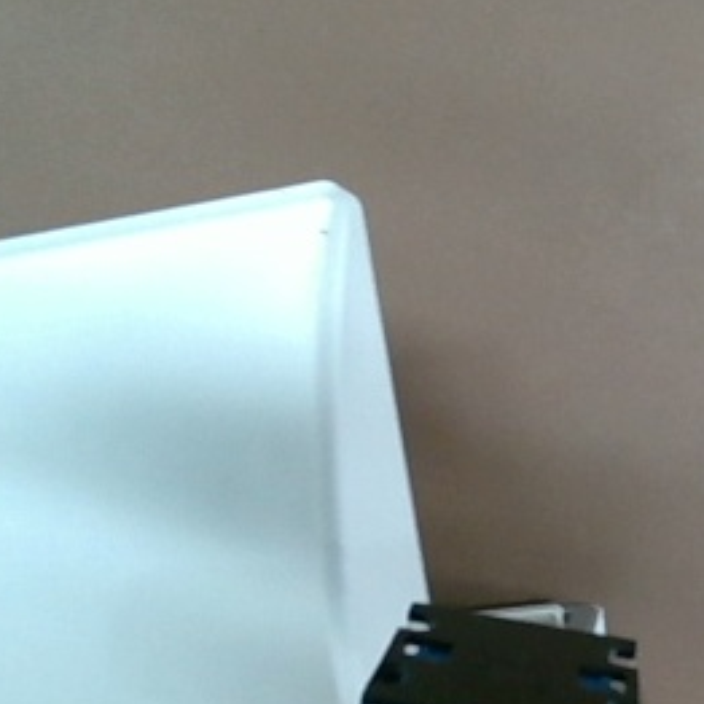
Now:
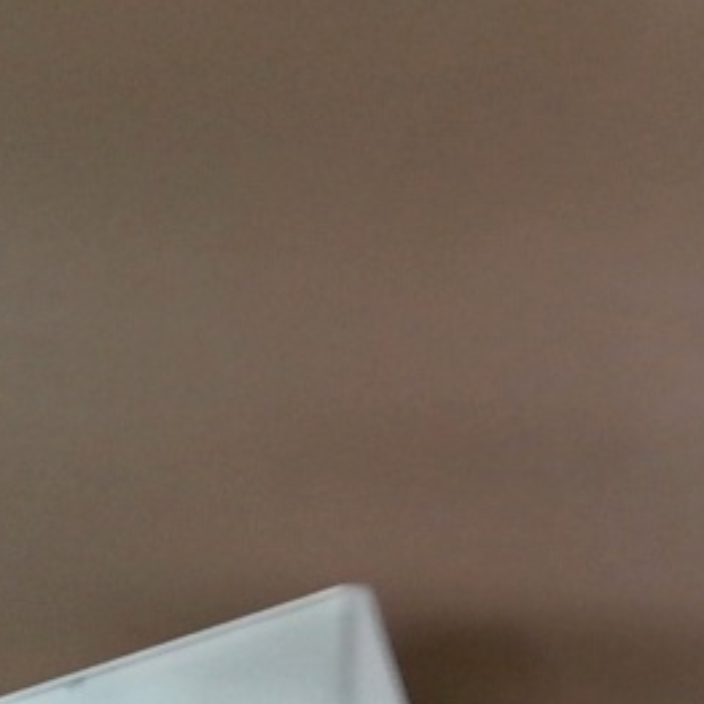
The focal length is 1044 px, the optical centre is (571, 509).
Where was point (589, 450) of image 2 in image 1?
[618, 155]
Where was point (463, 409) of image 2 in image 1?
[476, 80]
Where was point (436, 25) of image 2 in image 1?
out of view
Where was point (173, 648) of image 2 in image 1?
[91, 236]
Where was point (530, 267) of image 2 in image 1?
out of view
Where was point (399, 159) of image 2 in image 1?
out of view
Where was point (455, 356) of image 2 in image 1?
[476, 11]
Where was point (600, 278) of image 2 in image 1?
out of view
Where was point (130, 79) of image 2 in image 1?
out of view
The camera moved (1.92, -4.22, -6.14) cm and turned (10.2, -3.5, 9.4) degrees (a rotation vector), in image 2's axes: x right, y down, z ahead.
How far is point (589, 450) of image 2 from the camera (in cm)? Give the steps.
Match in image 1: (618, 155)
Lens distortion: small
Corrected for the turn = (618, 155) rotated by (-10.2, 3.5, -9.4) degrees = (637, 343)
Disparity in y = 343 − 450 = -107 px
Pixels from centre = 343 − 509 = -166 px
Depth = (focal length × move down − pixels from centre × move ahead) / disparity = (1044 × (-4.22) − (-166) × (-6.14)) / (-107) = (-4405.68 − 1019.24) / (-107) = -5424.92 / (-107) = 50.7 cm
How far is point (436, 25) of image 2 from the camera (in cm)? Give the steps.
Match in image 1: out of view, so can't triangulate
Estimated depth ≈ 50.8 cm
